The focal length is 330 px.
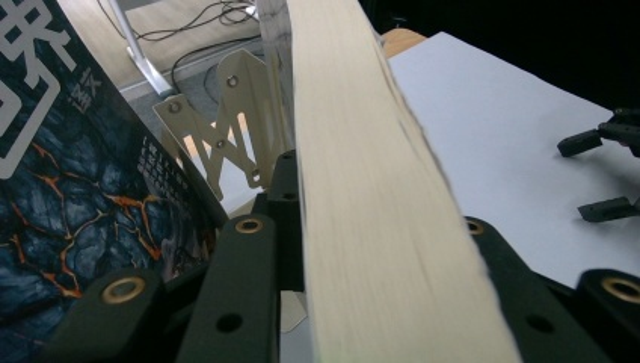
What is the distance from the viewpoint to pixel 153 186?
202 millimetres

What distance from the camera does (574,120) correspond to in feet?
1.466

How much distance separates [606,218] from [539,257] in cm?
8.1

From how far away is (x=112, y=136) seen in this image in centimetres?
17.8

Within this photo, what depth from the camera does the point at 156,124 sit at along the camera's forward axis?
4.574ft

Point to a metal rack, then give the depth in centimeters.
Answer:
[227,127], 28.1 centimeters

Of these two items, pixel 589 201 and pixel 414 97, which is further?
pixel 414 97

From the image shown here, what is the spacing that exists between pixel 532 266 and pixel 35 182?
1.232ft

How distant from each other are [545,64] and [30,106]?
126.5 cm

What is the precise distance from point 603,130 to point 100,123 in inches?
18.98

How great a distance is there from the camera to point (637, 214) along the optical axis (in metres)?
0.312

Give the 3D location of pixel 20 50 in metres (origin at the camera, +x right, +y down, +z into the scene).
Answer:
(-0.121, -0.053, 0.132)

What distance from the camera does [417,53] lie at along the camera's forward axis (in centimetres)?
55.2

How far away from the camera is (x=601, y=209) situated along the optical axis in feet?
1.058

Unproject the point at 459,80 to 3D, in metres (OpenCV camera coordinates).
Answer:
(0.216, -0.154, 0.502)

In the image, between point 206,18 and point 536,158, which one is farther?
point 206,18

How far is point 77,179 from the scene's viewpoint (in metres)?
0.146

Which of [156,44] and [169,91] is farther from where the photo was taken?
[156,44]

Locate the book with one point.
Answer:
(370, 197)
